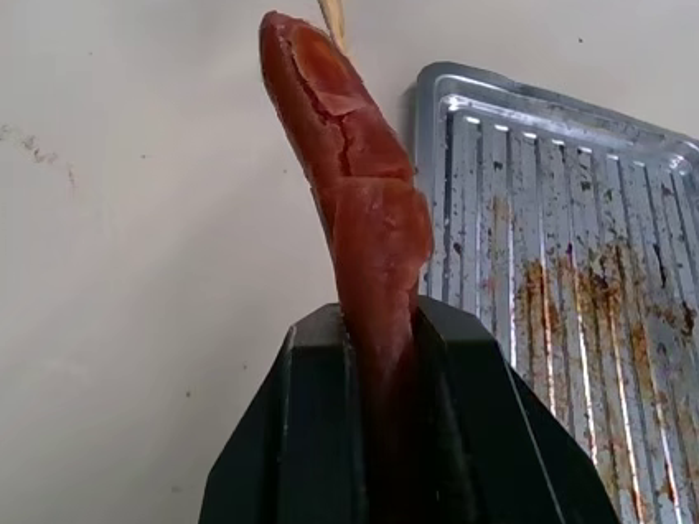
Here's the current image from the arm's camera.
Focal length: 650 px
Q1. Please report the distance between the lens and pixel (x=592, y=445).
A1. 211 millimeters

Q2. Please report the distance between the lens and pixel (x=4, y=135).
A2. 214 millimeters

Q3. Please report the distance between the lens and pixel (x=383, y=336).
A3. 80 millimeters

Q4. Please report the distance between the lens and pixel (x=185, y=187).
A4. 222 millimeters

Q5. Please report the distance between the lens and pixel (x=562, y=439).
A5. 67 millimeters

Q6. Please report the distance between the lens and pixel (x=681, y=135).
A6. 291 millimeters

